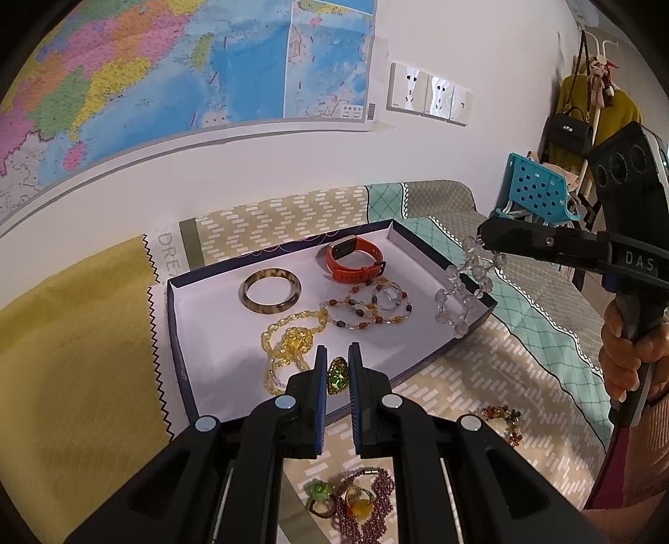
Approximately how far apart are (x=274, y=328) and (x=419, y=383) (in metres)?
0.139

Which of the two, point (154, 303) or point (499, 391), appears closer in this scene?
point (499, 391)

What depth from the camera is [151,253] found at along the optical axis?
0.265m

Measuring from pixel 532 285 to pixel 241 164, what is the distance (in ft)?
1.522

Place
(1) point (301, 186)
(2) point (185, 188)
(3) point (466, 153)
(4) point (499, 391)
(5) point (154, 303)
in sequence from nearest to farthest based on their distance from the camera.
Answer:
(4) point (499, 391) < (5) point (154, 303) < (2) point (185, 188) < (1) point (301, 186) < (3) point (466, 153)

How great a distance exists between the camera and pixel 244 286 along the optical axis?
0.254m

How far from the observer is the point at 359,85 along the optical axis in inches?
11.55

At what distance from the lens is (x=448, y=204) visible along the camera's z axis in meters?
0.523

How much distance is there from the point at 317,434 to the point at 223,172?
322mm

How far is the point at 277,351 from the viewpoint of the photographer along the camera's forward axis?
0.692 ft

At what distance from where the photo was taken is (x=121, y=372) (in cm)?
17.1

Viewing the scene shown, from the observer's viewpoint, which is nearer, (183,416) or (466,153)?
(183,416)

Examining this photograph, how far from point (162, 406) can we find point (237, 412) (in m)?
0.068

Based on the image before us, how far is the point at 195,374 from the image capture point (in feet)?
0.610

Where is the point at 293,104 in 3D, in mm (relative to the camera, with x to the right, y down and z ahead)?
(-55, -244, 272)

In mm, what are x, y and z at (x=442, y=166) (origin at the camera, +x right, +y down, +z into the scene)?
(241, -275, 495)

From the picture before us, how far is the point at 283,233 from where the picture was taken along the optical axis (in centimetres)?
36.3

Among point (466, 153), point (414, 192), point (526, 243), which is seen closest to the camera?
point (526, 243)

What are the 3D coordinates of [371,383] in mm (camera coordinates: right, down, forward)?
(14, 35, 90)

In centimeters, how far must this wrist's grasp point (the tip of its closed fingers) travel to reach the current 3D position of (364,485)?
10.3

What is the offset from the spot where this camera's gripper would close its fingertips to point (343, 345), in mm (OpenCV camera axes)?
(8, 15, 94)

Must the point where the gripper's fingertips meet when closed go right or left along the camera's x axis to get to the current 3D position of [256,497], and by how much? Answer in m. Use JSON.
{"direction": "left", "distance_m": 0.018}

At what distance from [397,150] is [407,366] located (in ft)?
1.245

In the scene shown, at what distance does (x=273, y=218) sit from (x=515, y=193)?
0.810 metres

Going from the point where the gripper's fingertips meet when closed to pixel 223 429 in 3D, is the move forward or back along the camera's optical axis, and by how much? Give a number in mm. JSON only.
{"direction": "back", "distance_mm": 62}

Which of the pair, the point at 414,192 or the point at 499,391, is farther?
the point at 414,192

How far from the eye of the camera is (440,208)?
51.6 centimetres
